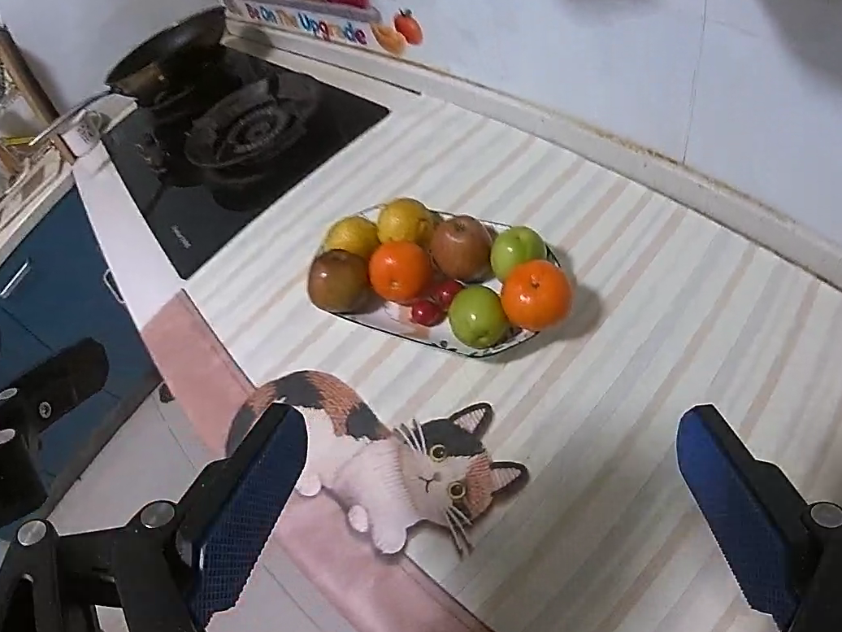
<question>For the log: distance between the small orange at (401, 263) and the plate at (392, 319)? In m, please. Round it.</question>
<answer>About 0.06 m, straight-line.</answer>
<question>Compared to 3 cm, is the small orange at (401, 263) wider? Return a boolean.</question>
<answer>true</answer>
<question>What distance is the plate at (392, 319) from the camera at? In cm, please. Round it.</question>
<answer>The plate at (392, 319) sits about 51 cm away.</answer>
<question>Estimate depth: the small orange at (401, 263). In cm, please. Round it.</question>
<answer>Around 49 cm.</answer>
